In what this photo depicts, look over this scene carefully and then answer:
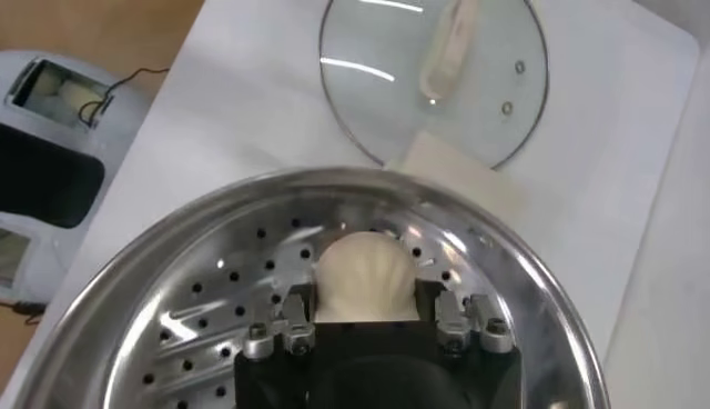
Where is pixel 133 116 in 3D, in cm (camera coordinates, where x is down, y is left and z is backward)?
(-22.8, 53.9, -87.2)

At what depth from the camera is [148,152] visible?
0.382 meters

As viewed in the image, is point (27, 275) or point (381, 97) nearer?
point (381, 97)

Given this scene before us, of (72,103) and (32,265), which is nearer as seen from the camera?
(32,265)

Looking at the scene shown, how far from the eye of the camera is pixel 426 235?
259mm

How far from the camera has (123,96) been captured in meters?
0.879

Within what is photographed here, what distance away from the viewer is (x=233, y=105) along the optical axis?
0.400 metres

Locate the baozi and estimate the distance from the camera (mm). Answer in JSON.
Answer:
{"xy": [361, 278], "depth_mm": 226}

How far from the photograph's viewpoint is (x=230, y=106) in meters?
0.399

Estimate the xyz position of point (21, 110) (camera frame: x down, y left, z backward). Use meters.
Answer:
(-0.224, 0.752, -0.811)

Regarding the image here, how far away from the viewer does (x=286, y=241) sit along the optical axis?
26.6 cm

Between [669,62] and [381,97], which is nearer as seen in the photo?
[381,97]

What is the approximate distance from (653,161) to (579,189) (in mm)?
118

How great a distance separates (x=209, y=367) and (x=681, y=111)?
634mm

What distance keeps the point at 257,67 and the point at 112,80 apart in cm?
71.5

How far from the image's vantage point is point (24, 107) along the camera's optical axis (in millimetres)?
874

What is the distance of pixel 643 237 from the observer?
0.462 m

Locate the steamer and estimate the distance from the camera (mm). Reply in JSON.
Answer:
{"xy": [168, 250], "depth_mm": 244}

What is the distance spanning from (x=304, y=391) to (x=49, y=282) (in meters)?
0.963
